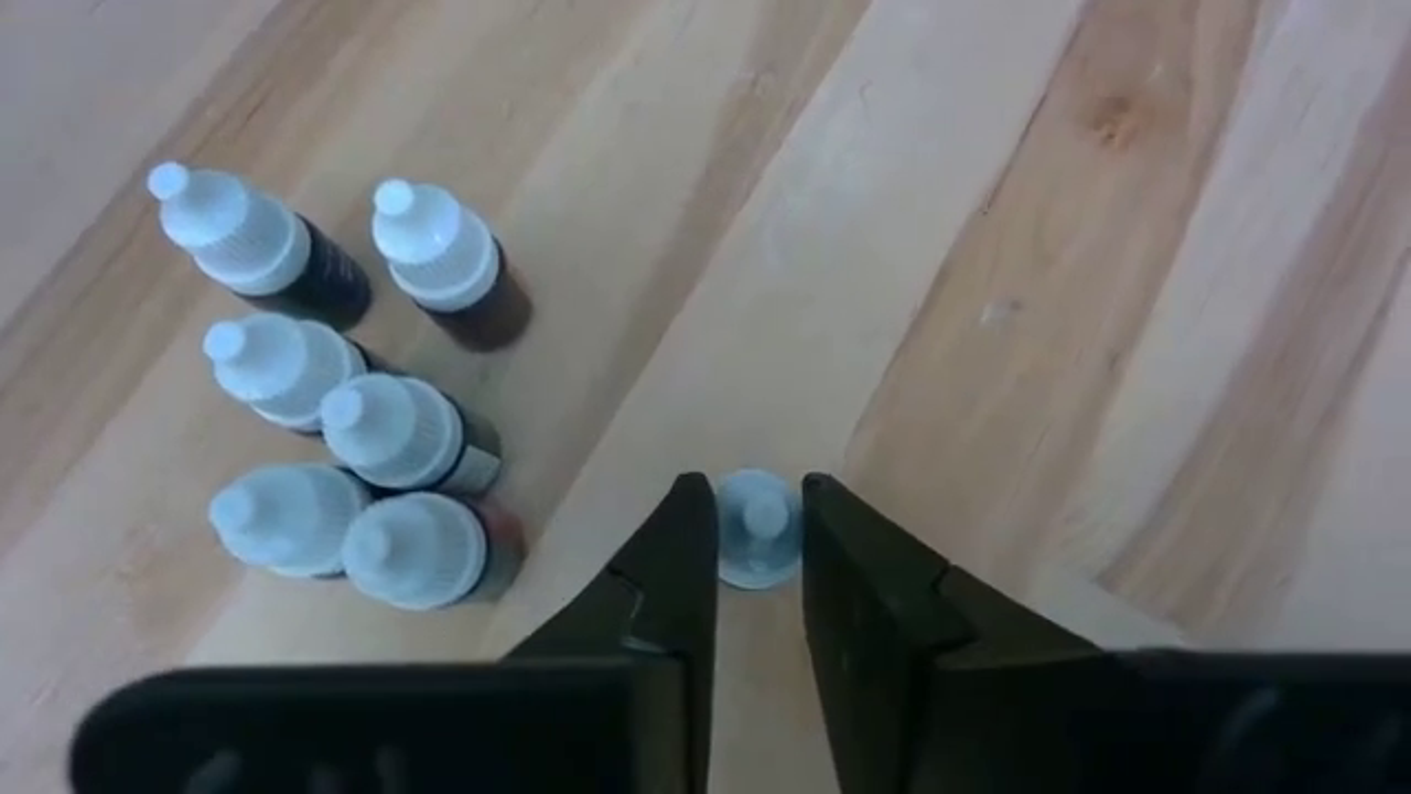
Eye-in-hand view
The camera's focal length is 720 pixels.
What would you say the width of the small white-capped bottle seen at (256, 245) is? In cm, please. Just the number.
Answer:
1.7
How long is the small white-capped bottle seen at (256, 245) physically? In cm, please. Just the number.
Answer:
4.7
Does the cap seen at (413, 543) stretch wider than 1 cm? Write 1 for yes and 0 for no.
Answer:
1
